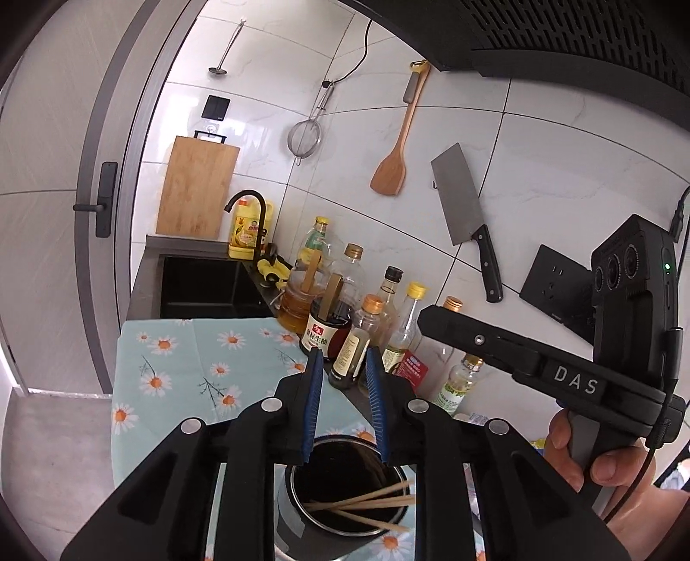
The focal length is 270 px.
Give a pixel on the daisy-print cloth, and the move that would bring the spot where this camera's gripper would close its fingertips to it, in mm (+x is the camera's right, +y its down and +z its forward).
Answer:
[181, 367], offset (-301, 109, 274)

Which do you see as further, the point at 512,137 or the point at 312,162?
the point at 312,162

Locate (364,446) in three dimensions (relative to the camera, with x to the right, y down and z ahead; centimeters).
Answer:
(1.7, 14.7, 21.8)

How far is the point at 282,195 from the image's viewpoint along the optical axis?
3.340 feet

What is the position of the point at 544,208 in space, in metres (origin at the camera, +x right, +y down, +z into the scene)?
(0.305, -0.124, 0.313)

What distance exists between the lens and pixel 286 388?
93 millimetres

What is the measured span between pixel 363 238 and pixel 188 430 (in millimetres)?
610

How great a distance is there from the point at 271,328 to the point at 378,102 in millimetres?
665

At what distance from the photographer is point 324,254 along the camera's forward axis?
2.249 ft

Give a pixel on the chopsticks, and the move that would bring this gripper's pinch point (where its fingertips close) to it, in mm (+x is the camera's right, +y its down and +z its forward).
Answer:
(367, 503), offset (18, 153, 47)

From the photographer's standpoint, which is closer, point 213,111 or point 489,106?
point 489,106

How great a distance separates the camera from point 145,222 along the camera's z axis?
752mm

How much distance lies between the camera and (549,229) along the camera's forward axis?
1.015 feet

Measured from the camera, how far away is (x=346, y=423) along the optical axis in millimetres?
426

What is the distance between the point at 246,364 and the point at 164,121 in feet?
2.79

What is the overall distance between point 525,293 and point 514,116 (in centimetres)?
31.3

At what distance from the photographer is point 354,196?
0.67 metres

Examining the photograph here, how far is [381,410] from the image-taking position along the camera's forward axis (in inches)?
3.21

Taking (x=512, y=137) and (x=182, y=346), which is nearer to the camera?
(x=512, y=137)
